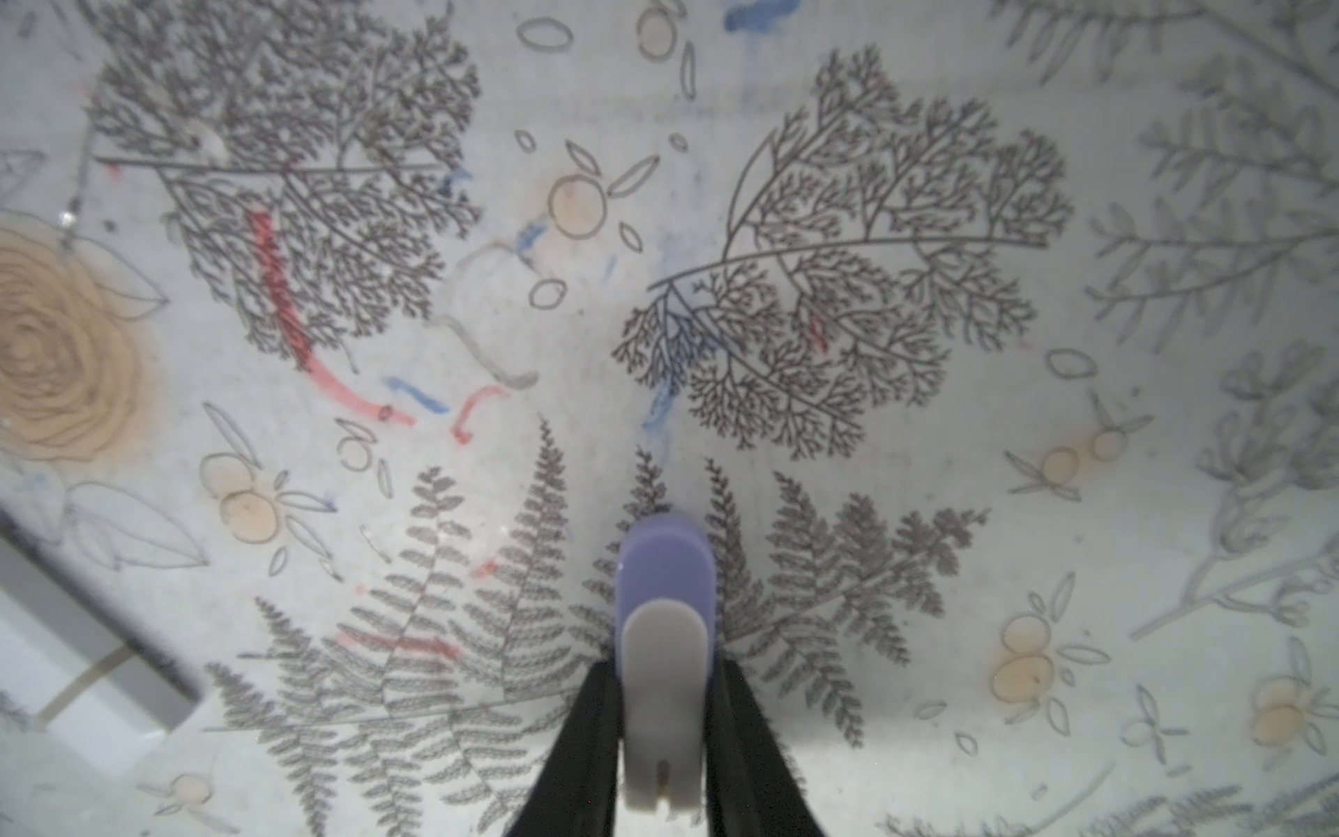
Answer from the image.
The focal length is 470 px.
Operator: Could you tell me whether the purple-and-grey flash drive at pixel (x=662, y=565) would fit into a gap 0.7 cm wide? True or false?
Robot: False
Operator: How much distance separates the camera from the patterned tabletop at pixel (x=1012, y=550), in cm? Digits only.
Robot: 9
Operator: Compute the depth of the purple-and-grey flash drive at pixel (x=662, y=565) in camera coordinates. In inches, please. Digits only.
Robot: 3
